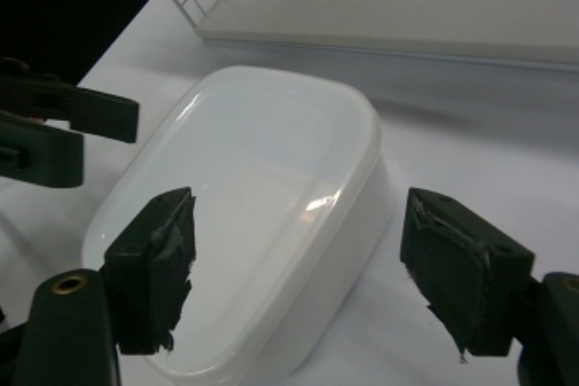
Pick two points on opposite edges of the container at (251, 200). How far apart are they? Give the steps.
Physical size ≈ 12.4 cm
Opposite edges: (130, 162), (341, 303)
Size in pixels = √((341 − 130)² + (303 − 162)²) = 254 px
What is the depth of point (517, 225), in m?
0.143
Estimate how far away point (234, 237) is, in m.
0.128
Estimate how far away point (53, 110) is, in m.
0.194
